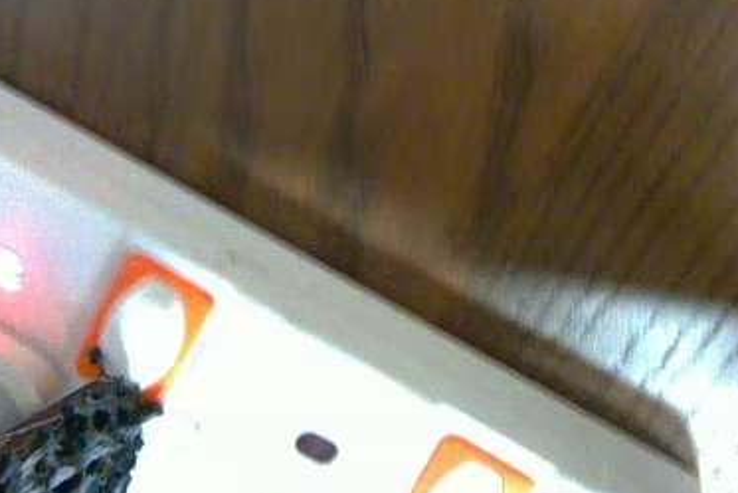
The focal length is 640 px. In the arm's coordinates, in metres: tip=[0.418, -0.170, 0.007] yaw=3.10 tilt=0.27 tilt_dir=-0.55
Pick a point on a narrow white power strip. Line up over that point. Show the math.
Narrow white power strip: at (12, 246)
Where the gripper would land: (420, 417)
Offset right in the image ~ -0.062 m
Offset up in the image ~ 0.023 m
Image right, in the arm's axes = (cos(yaw), sin(yaw)) = (cos(3.10), sin(3.10)) = (-0.999, 0.042)
Image up, in the arm's axes = (-sin(yaw), cos(yaw)) = (-0.042, -0.999)
Move = offset right * image right + offset up * image up = -0.062 * (-0.999, 0.042) + 0.023 * (-0.042, -0.999) = (0.061, -0.026) m
New position = tip + move = (0.418, -0.170) + (0.061, -0.026) = (0.479, -0.196) m
Distance to move = sqrt(0.061**2 + (-0.026)**2) = 0.066 m
Lined up before the move (within 0.02 m)? 0.066 >= 0.02, so no
